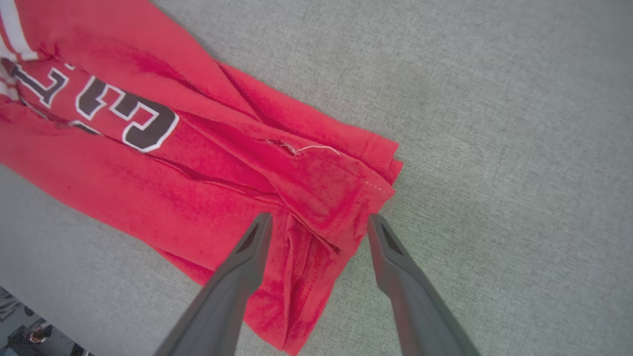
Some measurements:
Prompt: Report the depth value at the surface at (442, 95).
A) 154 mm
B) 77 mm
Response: A)

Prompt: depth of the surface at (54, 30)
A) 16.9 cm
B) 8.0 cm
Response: A)

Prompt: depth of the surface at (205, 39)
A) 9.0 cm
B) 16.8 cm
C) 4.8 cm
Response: B)

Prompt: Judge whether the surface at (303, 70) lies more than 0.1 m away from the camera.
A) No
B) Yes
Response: B)

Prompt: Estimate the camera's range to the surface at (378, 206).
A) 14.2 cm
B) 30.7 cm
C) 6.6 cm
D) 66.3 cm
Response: A)

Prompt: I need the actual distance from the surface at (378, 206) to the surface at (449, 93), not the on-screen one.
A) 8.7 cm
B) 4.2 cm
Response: A)

